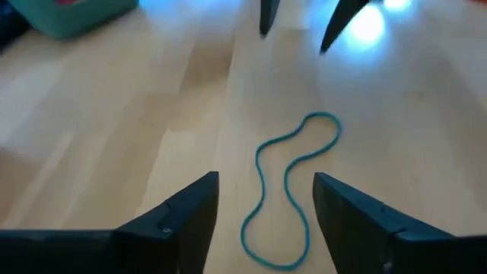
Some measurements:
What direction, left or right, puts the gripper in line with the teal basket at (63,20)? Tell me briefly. Left for the teal basket at (63,20).
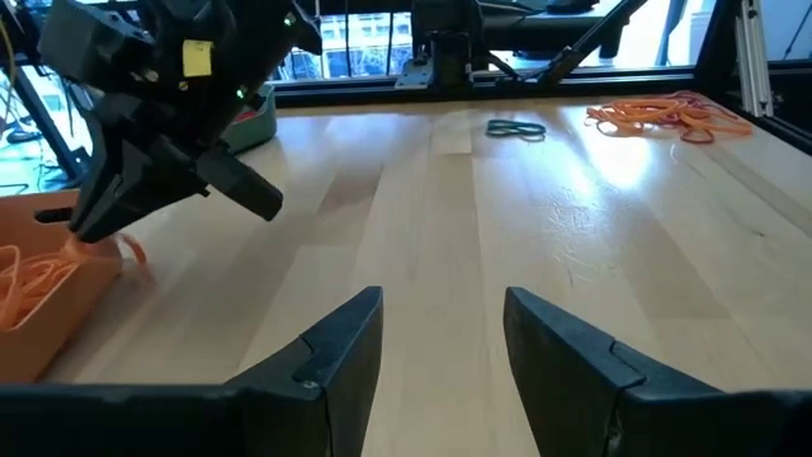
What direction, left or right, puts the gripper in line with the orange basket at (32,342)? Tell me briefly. Left for the orange basket at (32,342).
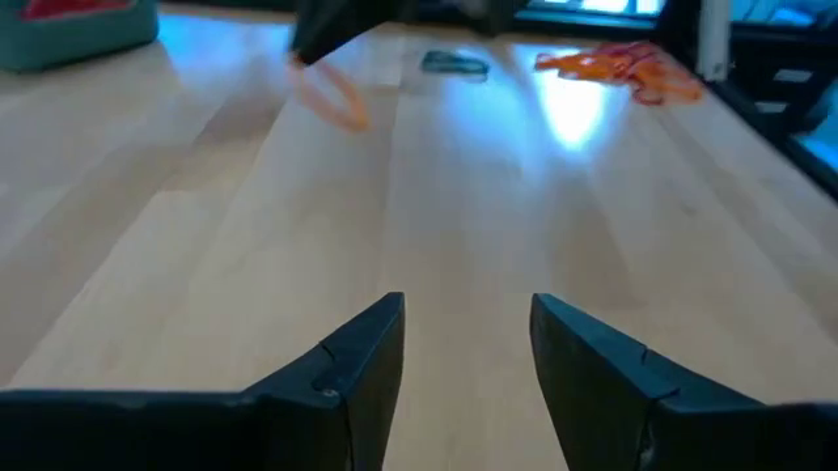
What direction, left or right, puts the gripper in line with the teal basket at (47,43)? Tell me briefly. Left for the teal basket at (47,43).
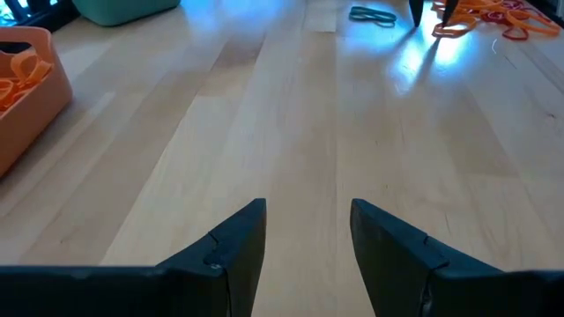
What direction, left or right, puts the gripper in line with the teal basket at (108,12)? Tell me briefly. Left for the teal basket at (108,12).
